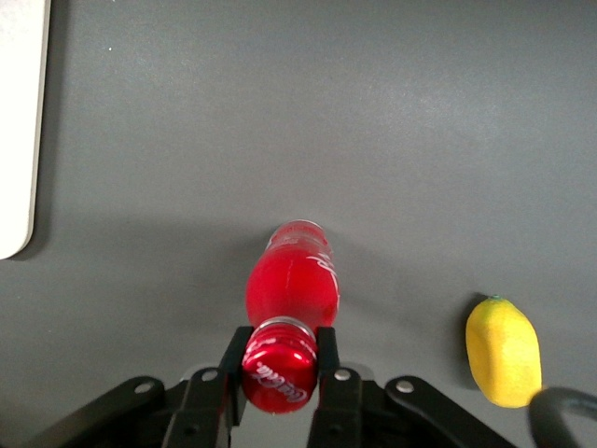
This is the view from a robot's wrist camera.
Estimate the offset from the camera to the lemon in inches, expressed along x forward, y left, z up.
(10.3, -5.8, -3.5)
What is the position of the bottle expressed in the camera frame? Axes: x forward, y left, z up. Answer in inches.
(6.3, 0.2, -1.2)
